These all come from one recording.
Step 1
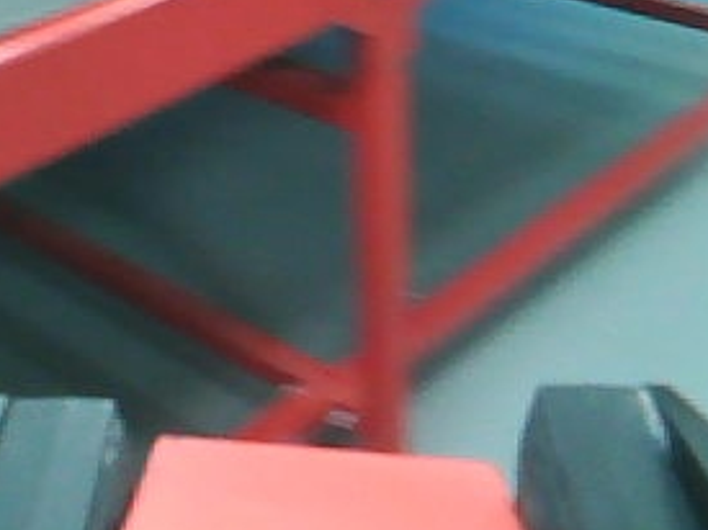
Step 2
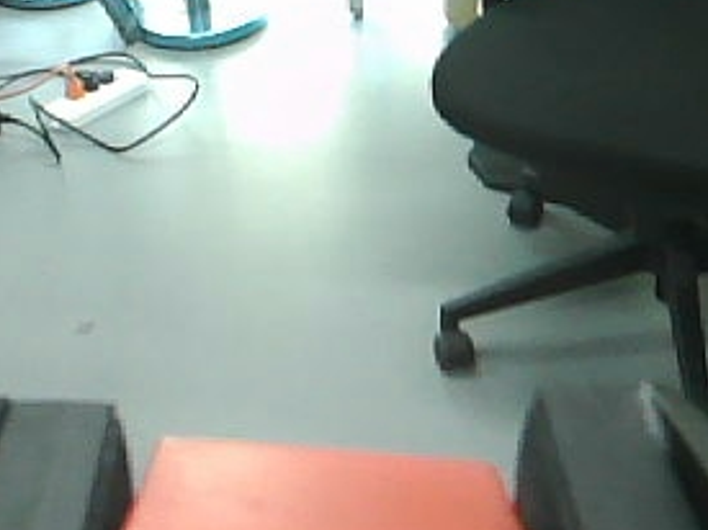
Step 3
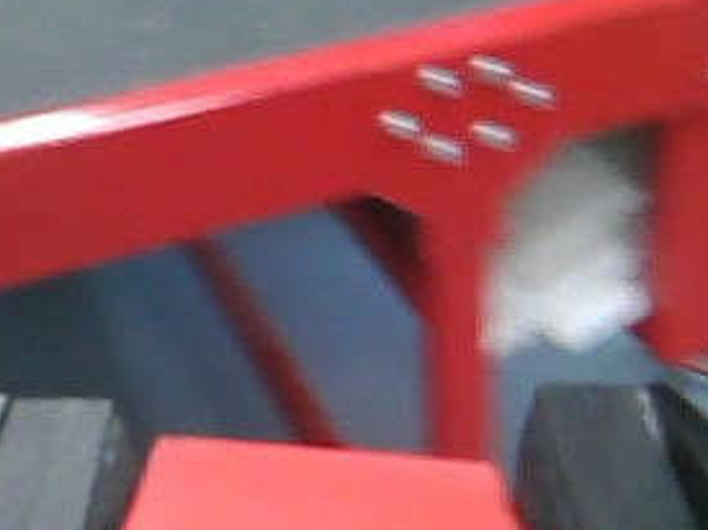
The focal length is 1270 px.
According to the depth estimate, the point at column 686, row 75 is 91 cm from the camera.
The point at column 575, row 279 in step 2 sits 167 cm from the camera.
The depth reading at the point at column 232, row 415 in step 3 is 171 cm.
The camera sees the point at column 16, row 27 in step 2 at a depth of 269 cm.
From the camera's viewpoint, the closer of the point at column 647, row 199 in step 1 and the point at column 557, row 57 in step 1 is the point at column 647, row 199 in step 1.
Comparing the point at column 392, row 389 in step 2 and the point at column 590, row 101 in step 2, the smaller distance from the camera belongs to the point at column 590, row 101 in step 2.
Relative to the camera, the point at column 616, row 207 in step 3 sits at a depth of 103 cm.
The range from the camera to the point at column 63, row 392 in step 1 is 176 cm.
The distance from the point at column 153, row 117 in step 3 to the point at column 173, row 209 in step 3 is 7 cm.
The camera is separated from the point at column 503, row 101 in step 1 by 243 cm.
